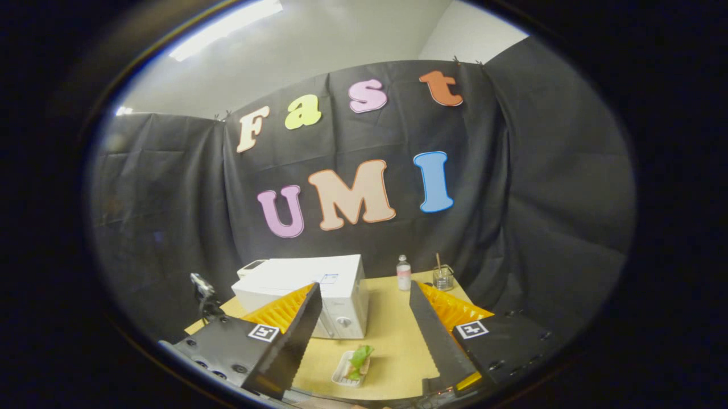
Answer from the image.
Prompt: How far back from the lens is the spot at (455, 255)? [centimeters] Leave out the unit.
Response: 82.3

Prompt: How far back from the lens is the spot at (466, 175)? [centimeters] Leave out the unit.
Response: 74.3

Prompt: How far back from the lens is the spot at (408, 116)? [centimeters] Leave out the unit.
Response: 73.5

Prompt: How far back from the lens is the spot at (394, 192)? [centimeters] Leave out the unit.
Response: 80.0

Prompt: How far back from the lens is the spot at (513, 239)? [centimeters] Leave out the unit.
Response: 69.5

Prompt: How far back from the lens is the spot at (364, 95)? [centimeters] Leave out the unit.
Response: 75.0

